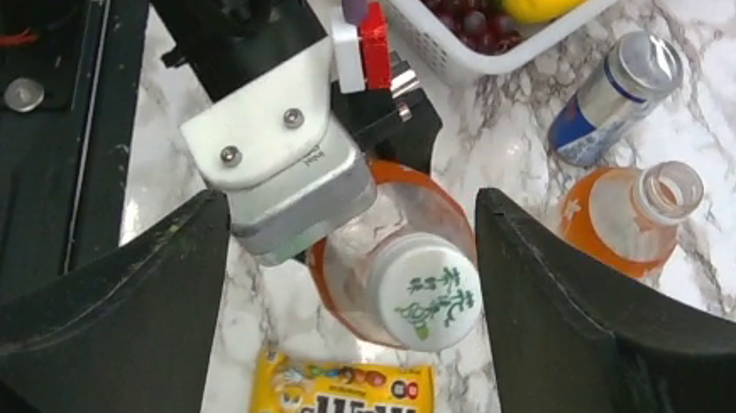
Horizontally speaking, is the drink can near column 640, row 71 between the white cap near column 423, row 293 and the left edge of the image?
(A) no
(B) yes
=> (A) no
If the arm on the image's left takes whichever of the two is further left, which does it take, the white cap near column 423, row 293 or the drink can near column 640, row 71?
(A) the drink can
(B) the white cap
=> (B) the white cap
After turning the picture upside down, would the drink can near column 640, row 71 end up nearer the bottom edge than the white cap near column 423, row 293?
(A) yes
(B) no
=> (A) yes
